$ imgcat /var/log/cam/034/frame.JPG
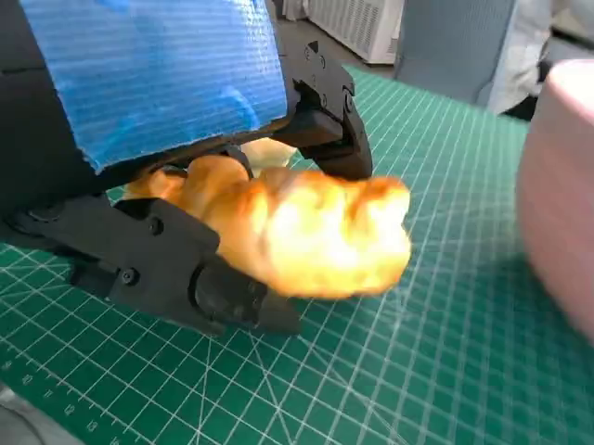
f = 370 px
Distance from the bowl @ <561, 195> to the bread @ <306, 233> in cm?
Best guess: 9.8 cm.
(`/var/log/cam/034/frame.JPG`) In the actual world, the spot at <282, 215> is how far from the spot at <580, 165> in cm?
I'd say 10.5 cm.
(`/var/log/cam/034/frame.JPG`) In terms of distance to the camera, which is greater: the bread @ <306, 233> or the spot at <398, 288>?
The spot at <398, 288> is further.
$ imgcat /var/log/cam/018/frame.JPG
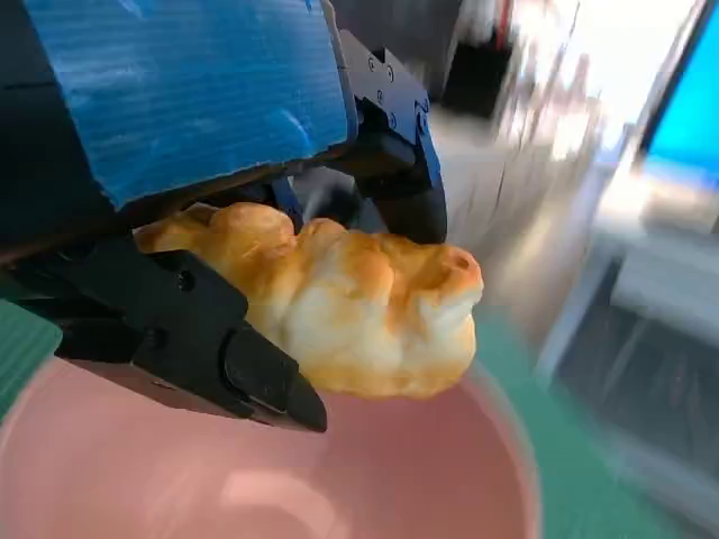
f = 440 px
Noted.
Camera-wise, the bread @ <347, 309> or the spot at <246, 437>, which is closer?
That's the bread @ <347, 309>.
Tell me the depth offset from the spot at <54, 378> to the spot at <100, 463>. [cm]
Close to 2.4 cm.
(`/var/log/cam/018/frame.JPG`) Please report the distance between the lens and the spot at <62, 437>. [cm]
Maybe 16.1 cm.
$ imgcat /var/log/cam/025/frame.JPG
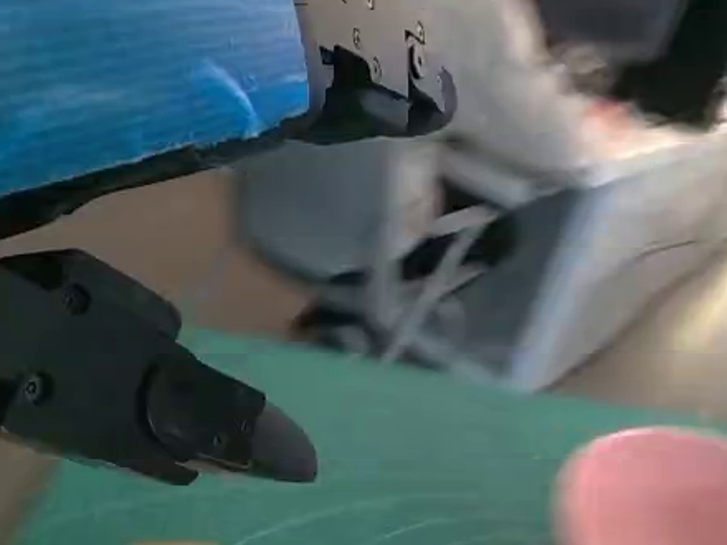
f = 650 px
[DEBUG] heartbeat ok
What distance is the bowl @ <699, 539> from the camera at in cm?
Looks like 33.7 cm.
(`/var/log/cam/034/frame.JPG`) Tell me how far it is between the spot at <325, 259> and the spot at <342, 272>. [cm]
About 0.8 cm, straight-line.
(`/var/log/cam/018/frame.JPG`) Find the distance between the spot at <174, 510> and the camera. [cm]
Roughly 21.0 cm from the viewpoint.
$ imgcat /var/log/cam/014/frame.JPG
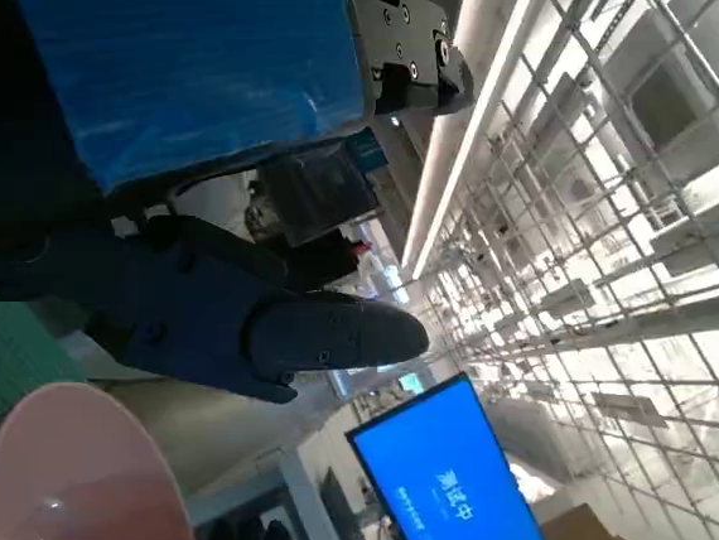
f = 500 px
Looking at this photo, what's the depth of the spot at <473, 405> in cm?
The depth is 130.5 cm.
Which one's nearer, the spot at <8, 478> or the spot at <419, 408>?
The spot at <8, 478> is closer to the camera.
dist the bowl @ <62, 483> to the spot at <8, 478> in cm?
I get 4.7 cm.
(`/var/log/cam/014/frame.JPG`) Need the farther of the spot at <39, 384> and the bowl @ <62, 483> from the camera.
the spot at <39, 384>
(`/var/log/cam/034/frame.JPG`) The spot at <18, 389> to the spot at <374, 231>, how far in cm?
approx 12.9 cm
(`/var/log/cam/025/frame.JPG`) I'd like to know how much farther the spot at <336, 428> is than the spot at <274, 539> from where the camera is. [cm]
About 8.4 cm.
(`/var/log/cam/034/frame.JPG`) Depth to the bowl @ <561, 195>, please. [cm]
About 13.5 cm.
